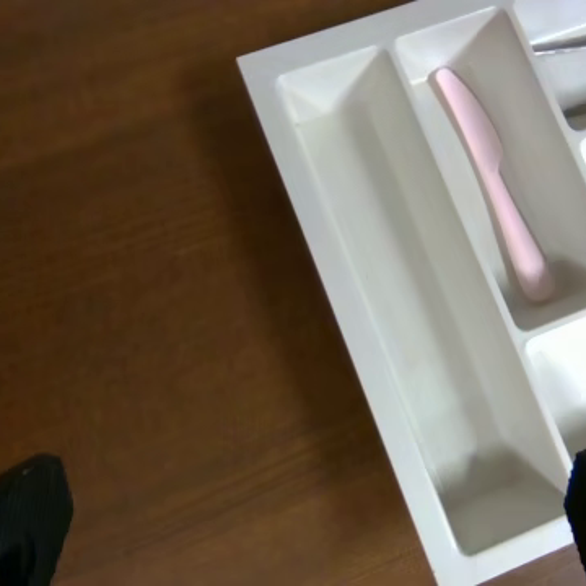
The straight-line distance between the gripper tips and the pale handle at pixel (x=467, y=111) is 34 centimetres.
